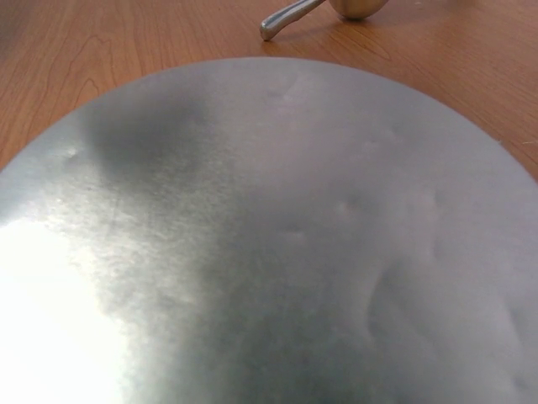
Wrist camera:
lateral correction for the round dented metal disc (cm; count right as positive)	-0.4
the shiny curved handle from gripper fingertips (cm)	22.7
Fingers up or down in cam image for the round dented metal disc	up
